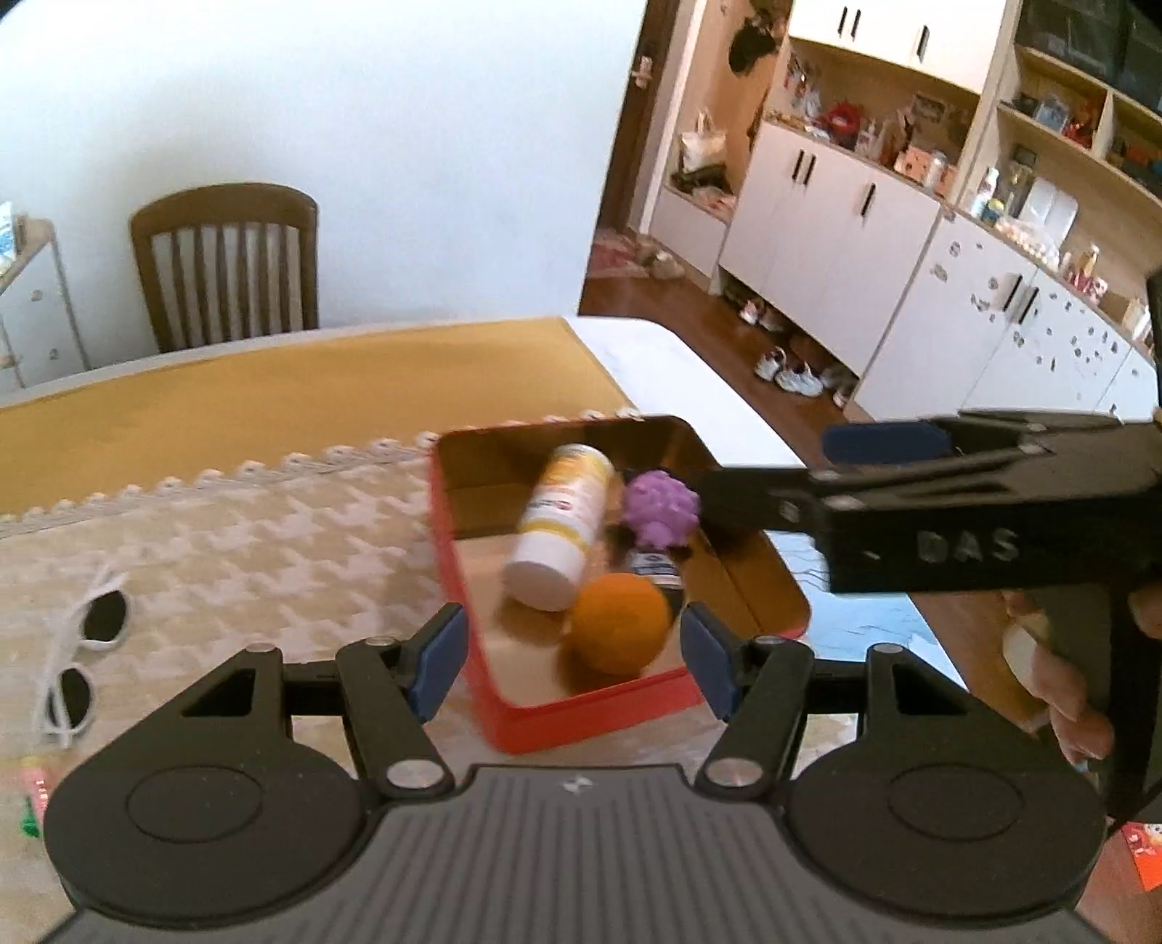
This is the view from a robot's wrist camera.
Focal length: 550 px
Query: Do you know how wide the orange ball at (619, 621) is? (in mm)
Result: around 51 millimeters
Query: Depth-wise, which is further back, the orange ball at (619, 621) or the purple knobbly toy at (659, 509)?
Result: the purple knobbly toy
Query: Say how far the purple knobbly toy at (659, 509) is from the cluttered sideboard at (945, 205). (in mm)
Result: around 1886 millimeters
